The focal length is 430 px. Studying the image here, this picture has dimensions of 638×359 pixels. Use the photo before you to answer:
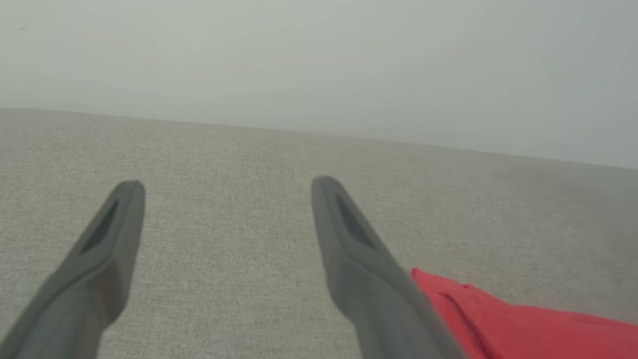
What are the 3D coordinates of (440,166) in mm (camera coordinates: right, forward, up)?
(130, 489, 15)

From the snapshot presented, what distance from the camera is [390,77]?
0.685m

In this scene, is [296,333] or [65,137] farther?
[65,137]

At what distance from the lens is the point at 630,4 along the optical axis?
687mm

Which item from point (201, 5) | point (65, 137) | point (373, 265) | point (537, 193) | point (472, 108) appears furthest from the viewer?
point (472, 108)

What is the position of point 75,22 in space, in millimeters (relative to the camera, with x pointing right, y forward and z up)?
(-354, 563, 231)

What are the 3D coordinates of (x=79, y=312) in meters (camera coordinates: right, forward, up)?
(-0.040, 0.066, -0.022)

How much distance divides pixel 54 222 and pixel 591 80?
2.649ft

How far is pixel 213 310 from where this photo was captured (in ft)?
0.837

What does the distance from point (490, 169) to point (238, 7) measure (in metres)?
0.392

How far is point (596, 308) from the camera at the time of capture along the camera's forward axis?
33.3 cm

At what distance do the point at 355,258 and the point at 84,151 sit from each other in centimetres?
37.9

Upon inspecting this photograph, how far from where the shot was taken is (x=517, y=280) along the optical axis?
339 mm

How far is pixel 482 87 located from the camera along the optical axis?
0.723 metres

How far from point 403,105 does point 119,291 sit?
26.62 inches

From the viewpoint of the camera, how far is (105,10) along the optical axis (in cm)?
56.1

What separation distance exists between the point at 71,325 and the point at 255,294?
0.711ft

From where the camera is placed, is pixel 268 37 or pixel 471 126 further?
pixel 471 126

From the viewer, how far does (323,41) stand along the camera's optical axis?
25.02 inches

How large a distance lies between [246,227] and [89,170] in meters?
0.155

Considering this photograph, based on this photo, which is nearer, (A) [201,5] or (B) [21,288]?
(B) [21,288]

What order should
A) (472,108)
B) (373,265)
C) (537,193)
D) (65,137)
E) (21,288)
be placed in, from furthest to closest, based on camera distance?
1. (472,108)
2. (537,193)
3. (65,137)
4. (21,288)
5. (373,265)

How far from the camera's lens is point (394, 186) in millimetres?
426
